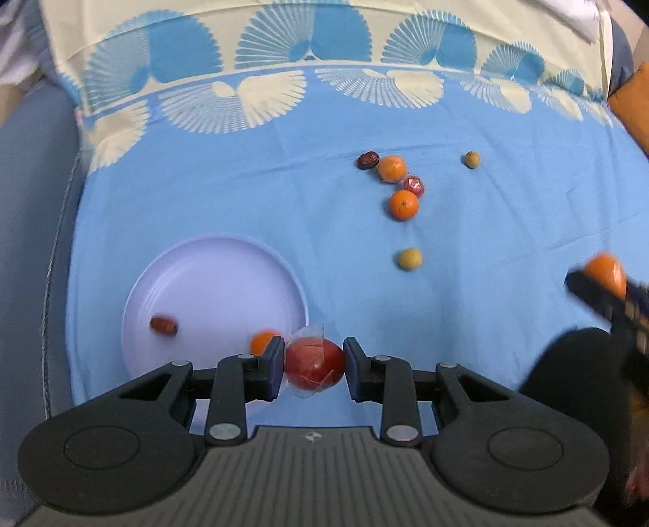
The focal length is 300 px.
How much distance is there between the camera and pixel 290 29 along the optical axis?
0.421m

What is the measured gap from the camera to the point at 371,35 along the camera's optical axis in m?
0.465

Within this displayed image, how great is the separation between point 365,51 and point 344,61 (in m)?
0.052

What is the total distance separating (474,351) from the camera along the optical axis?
28.9 centimetres

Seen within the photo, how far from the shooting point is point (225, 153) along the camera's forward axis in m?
0.410

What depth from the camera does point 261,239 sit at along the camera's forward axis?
350mm

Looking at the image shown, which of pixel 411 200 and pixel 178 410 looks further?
pixel 411 200

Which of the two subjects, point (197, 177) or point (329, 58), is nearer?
point (197, 177)

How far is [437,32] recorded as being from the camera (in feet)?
1.541

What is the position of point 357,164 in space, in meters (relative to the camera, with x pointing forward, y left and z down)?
(0.403, -0.058, -0.149)

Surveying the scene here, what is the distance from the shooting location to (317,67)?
49.6cm

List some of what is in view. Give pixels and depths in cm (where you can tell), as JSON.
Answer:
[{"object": "date", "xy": [163, 325], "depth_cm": 27.3}, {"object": "blue sofa", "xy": [33, 203]}, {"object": "orange", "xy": [264, 341]}, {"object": "lavender plate", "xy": [211, 284], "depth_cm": 31.1}, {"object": "wrapped red fruit", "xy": [314, 365], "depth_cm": 12.7}, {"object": "patterned bedsheet", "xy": [325, 122], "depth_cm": 44.1}]

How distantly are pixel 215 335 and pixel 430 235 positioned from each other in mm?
276

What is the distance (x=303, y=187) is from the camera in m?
0.383

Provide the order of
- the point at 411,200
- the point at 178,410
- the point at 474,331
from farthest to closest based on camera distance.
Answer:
the point at 411,200
the point at 474,331
the point at 178,410

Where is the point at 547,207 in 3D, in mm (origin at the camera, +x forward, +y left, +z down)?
(387, -389, -107)

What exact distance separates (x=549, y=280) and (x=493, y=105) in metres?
0.421

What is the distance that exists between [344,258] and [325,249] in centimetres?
2.4
